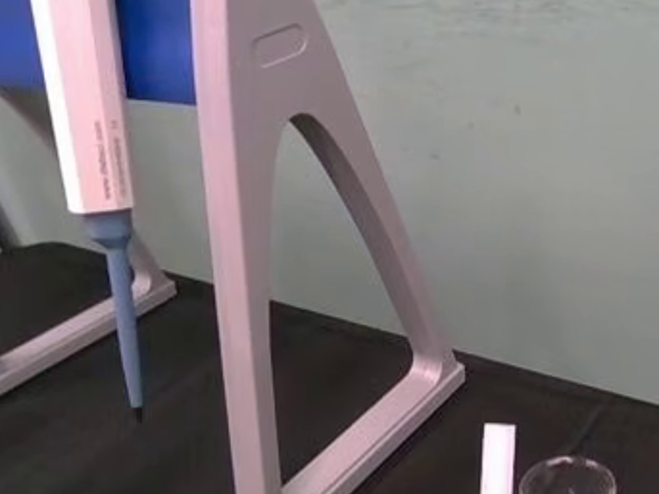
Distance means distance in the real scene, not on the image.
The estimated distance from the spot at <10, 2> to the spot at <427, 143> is 43 centimetres.
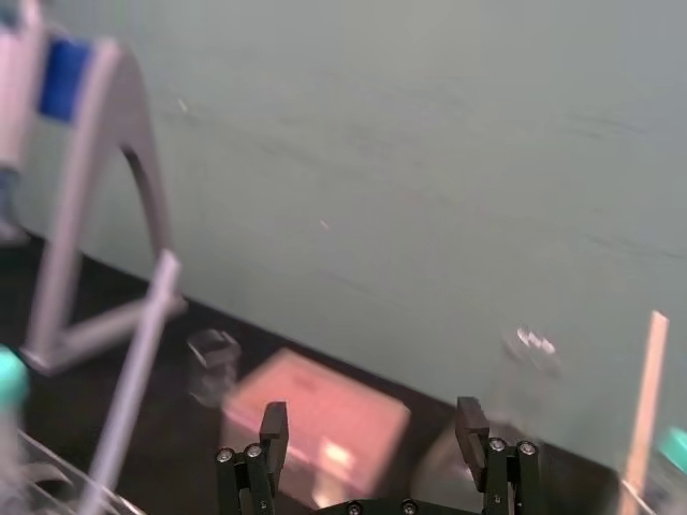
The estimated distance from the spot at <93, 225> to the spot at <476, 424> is 99 centimetres.
